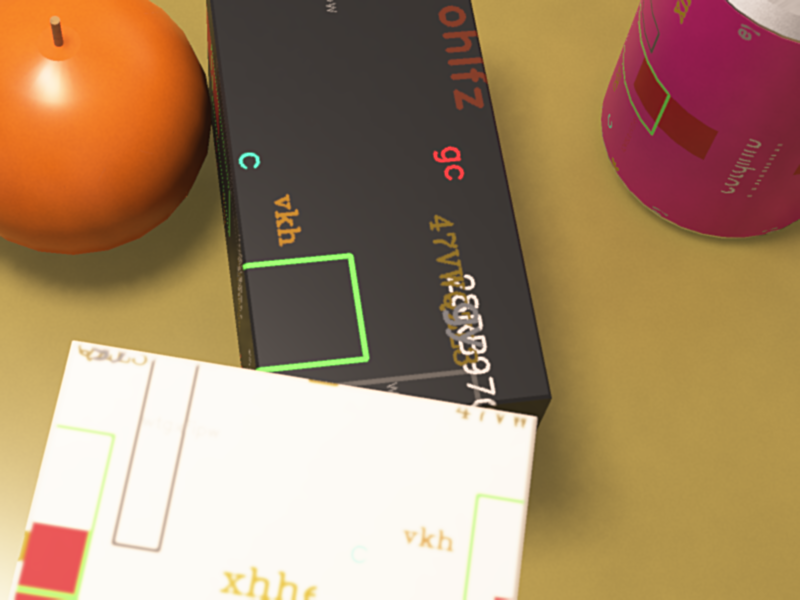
Question: Estimate the real-world distance between pixel x=15, y=557 and the box located at x=370, y=201. Measure in inches.
Answer: It comes to 5.3 inches.

Question: Judging by depth only, is pixel x=15, y=557 nearer to the viewer than pixel x=299, y=469? True or false?
Answer: false

Question: Is pixel x=665, y=138 further back in the scene than pixel x=404, y=347? True or false?
Answer: true

Question: Looking at this photo, is pixel x=166, y=6 or the box located at x=370, y=201 farther from where the picture was taken?
Answer: I'd go with pixel x=166, y=6.

Question: Distance of pixel x=616, y=135 from camera < 36 inches? True or false?
Answer: true

Question: Distance of pixel x=616, y=135 relative to pixel x=165, y=5, in inches?
Answer: Straight line: 5.8 inches.

Question: How far from the camera would you say pixel x=165, y=5 is, in inches?
Answer: Maybe 20.1 inches.

